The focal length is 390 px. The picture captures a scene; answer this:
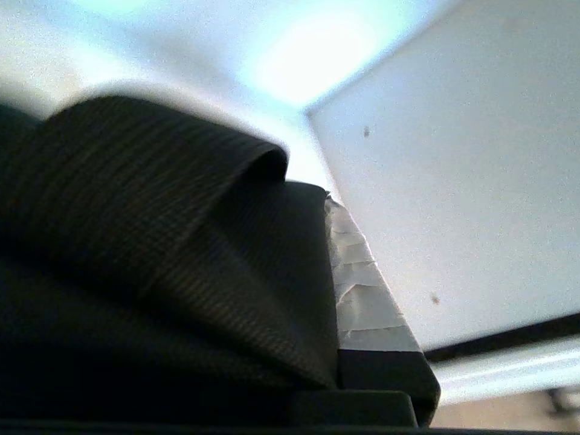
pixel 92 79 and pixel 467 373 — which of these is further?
pixel 467 373

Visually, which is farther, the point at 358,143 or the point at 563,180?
the point at 358,143

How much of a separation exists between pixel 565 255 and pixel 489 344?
0.166 meters

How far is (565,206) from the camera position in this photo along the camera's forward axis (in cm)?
55.8

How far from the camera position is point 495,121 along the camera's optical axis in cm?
61.8

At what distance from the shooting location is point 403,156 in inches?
28.31

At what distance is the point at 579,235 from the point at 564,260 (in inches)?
1.47

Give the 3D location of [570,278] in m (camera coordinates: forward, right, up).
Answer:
(0.549, 0.380, -0.084)

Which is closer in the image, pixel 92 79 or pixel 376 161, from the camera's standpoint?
pixel 92 79

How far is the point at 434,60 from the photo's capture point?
0.680 m

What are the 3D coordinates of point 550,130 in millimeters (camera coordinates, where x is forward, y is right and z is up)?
(570, 365, 122)

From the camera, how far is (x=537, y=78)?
58.0cm

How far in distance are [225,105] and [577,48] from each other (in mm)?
492

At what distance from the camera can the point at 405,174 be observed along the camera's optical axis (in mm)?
715

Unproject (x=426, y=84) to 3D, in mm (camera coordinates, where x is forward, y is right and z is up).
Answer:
(688, 234, 228)

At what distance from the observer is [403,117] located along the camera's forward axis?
28.26 inches

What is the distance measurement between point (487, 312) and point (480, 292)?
0.032 metres

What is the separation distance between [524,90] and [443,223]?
22.9cm

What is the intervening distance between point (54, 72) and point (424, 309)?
62.7cm

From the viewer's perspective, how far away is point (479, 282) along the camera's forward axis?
624 mm

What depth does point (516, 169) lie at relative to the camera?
1.963ft
